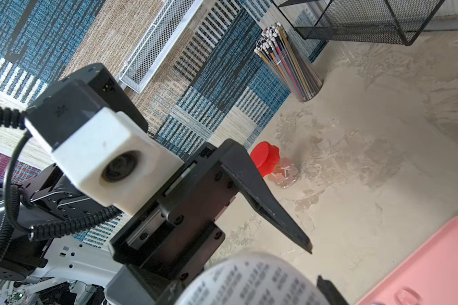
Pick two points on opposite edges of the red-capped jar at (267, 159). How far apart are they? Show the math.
Real size ≈ 11.4 cm
Opposite edges: (255, 146), (290, 184)
Apparent size = √((290 − 255)² + (184 − 146)²) = 52 px
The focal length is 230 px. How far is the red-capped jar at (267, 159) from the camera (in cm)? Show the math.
Depth = focal length × real size / apparent size = 230 × 11.4 / 52 = 50.4 cm
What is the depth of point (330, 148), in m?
0.501
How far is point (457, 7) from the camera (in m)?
0.426
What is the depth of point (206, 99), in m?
0.718
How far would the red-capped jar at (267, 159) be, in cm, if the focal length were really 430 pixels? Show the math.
Depth = focal length × real size / apparent size = 430 × 11.4 / 52 = 94.3 cm
